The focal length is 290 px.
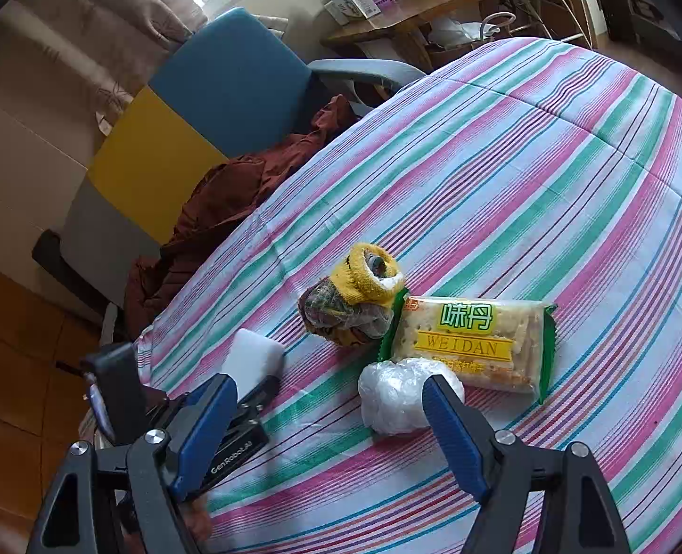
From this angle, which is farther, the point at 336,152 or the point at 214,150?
the point at 214,150

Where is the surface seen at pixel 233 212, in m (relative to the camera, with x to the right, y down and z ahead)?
(-0.191, -0.117, 0.485)

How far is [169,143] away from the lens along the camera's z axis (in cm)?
70.8

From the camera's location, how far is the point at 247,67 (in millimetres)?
660

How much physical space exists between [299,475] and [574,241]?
261mm

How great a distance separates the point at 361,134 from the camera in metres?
0.349

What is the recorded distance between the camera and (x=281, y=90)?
0.722 metres

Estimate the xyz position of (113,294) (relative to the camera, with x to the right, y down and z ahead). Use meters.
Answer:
(-0.915, 0.054, 0.903)

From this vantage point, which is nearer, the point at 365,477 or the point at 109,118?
the point at 365,477

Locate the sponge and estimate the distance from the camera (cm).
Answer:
[252,357], 24.1 cm

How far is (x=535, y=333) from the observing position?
0.129 m

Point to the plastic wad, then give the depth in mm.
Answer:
[396,402], 137 mm

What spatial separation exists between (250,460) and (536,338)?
0.238 meters

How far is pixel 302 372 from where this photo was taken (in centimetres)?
22.8

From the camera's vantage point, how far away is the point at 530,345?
5.06 inches

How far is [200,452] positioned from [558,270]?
0.213 meters

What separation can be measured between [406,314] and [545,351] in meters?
0.091

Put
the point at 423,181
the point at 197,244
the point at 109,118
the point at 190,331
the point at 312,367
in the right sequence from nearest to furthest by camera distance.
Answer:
the point at 312,367
the point at 423,181
the point at 190,331
the point at 197,244
the point at 109,118

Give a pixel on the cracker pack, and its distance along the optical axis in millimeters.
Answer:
(471, 345), 148 millimeters

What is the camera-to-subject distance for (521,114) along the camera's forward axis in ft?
0.731
